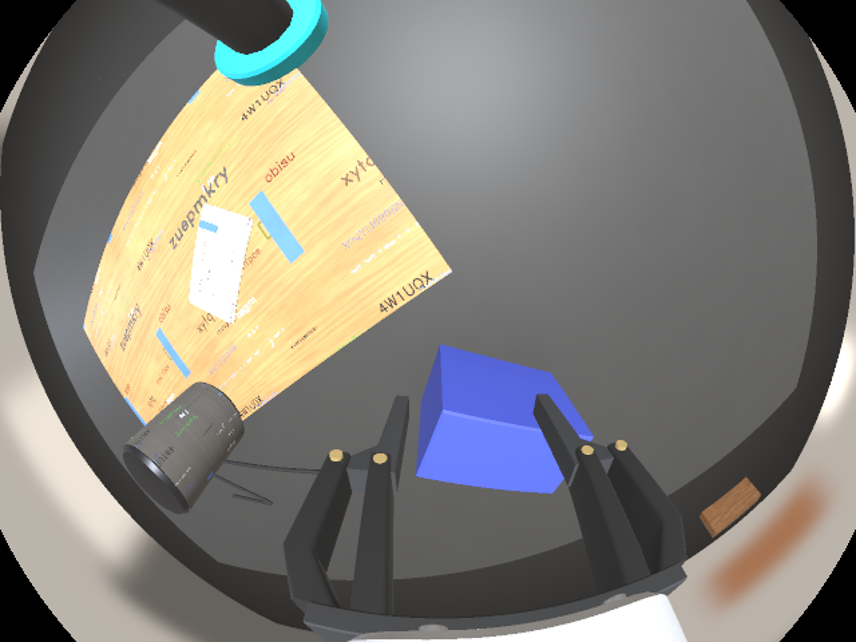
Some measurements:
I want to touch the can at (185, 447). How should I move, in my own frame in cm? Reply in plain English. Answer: Estimate: 20.5 cm to the left, 6.0 cm down and 0.0 cm back.
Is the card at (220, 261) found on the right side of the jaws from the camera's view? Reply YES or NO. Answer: NO
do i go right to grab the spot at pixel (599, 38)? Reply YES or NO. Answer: YES
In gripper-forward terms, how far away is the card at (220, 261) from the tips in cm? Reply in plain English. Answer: 6.8 cm along the approach axis.
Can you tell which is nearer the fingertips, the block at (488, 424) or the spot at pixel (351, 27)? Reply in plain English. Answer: Pretty sure it's the block at (488, 424).
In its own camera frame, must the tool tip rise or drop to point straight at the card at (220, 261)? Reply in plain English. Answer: Shift up, then it points at the card at (220, 261).
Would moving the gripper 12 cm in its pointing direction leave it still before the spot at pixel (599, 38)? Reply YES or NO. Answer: NO
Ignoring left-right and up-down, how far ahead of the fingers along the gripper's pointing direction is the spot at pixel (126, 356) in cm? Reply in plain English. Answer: That'd be 7.1 cm.
